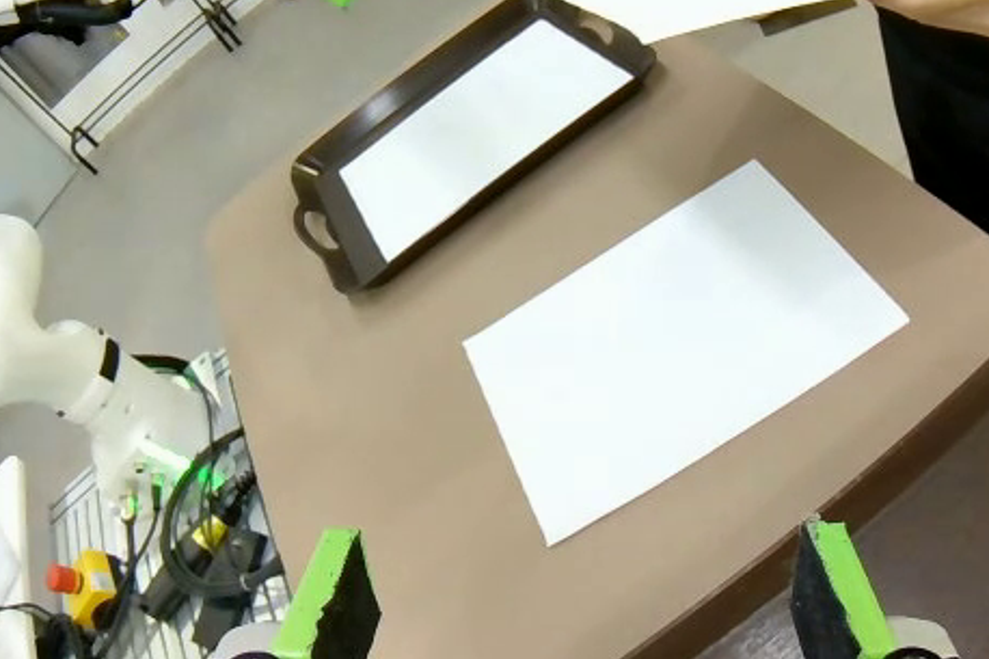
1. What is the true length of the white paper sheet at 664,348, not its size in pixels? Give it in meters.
0.295 m.
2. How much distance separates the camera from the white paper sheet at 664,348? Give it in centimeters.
58.1 cm.
